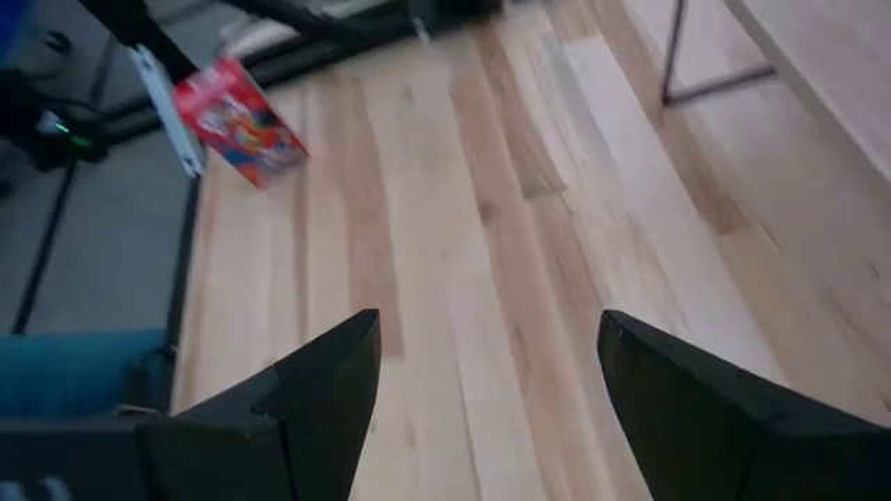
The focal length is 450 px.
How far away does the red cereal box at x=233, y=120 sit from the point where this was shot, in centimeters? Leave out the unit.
44.1
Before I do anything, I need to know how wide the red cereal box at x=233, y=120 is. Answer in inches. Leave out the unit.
2.8
